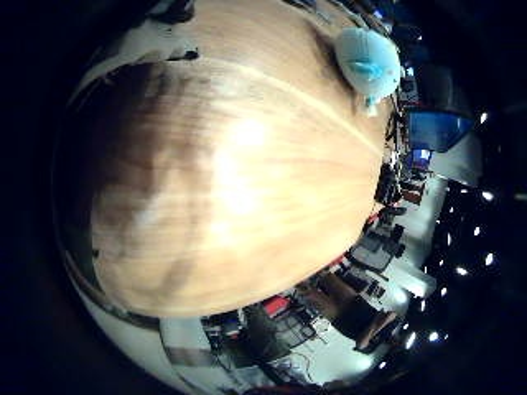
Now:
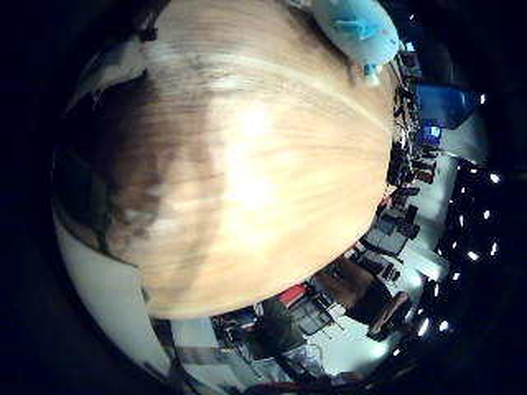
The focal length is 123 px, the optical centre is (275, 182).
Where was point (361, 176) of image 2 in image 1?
[351, 193]
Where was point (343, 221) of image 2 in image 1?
[332, 232]
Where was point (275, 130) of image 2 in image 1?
[286, 147]
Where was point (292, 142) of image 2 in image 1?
[297, 157]
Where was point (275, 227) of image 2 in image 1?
[274, 230]
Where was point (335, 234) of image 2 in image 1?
[323, 244]
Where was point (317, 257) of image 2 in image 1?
[305, 264]
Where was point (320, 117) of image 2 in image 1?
[321, 139]
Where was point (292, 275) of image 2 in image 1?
[282, 280]
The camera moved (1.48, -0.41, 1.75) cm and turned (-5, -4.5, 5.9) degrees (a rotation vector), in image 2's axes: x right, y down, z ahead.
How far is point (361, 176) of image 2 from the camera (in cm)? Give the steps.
Same point in image 1: (351, 193)
Lens distortion: too large to triangulate
Depth ≈ 19.3 cm
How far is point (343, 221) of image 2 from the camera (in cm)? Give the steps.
Same point in image 1: (332, 232)
Lens distortion: too large to triangulate
Depth ≈ 20.5 cm
